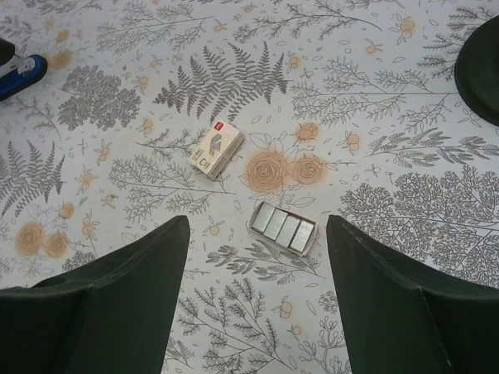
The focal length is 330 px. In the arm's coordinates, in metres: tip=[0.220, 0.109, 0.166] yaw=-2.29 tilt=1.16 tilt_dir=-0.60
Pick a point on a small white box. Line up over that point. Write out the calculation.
Small white box: at (223, 139)
Spot straight below the gripper: (302, 245)
Offset right in the picture: about -0.073 m
Offset up in the picture: about 0.103 m
Picture right, in the arm's axes = (cos(yaw), sin(yaw)) = (cos(-2.29), sin(-2.29)) = (-0.659, -0.752)
Picture up, in the arm's axes = (-sin(yaw), cos(yaw)) = (0.752, -0.659)
Move = offset right * picture right + offset up * picture up = -0.073 * (-0.659, -0.752) + 0.103 * (0.752, -0.659) = (0.126, -0.013) m
Target = tip + move = (0.220, 0.109) + (0.126, -0.013) = (0.346, 0.096) m
Length of the move = sqrt(0.126^2 + (-0.013)^2) = 0.127 m
Lined up before moving (within 0.02 m)? 0.127 >= 0.02, so no
